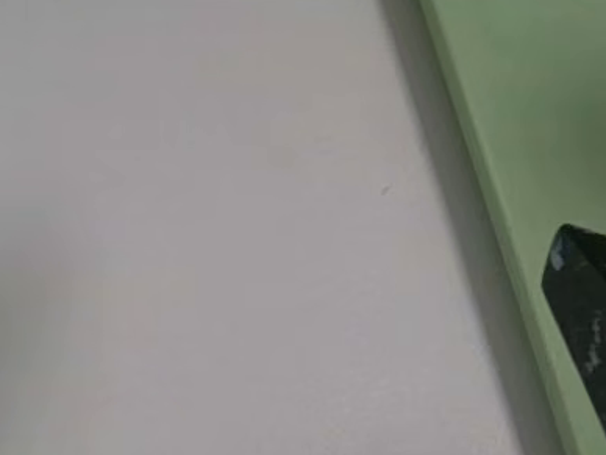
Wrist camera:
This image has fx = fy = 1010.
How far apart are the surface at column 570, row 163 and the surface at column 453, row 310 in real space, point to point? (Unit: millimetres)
50

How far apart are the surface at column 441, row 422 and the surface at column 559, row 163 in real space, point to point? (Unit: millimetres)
75

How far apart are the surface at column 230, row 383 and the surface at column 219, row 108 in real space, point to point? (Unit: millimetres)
73

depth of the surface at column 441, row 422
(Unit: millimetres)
263

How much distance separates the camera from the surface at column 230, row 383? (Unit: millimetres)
255

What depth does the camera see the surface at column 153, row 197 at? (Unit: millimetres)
262

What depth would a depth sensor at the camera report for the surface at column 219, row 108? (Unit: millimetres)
270

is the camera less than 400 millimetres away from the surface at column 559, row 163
yes

